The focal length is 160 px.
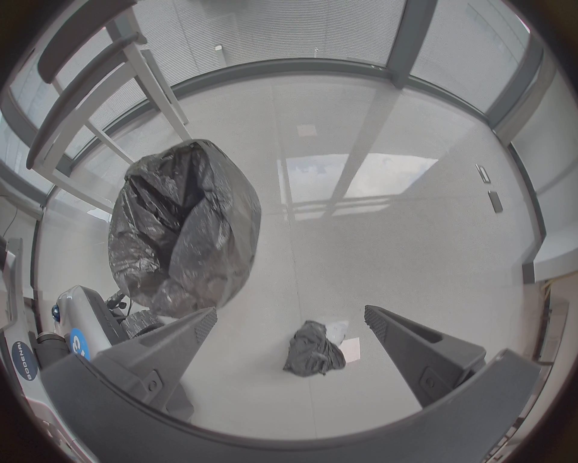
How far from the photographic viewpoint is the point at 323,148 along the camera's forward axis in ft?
1.54

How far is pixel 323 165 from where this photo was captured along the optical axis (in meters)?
0.45

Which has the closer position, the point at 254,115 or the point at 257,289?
the point at 257,289

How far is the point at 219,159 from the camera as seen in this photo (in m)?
0.19

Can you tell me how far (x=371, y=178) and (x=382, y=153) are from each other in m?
0.14

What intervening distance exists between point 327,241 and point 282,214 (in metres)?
0.14

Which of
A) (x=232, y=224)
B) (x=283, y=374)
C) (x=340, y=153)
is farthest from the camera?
(x=340, y=153)

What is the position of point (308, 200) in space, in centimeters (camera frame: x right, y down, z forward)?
(5.3, -8.7, 42.0)

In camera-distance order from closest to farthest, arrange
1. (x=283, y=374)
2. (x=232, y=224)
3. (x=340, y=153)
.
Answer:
(x=232, y=224) < (x=283, y=374) < (x=340, y=153)

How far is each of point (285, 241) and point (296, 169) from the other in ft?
0.73

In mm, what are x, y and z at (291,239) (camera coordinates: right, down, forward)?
(6, 17, 395)

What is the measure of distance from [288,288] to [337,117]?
0.63m

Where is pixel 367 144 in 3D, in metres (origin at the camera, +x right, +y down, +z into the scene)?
(0.280, -0.311, 0.471)

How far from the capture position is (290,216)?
41.0 cm

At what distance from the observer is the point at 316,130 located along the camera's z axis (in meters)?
0.49

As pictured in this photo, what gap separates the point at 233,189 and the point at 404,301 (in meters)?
0.47

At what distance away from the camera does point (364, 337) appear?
12.66 inches

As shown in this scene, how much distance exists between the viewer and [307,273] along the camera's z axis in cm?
37.2

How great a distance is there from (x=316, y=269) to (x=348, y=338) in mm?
196

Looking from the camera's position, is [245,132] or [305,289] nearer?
[305,289]

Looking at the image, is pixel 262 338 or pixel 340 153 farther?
pixel 340 153

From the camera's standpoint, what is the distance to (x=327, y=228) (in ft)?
1.30

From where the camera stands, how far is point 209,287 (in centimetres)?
15.8
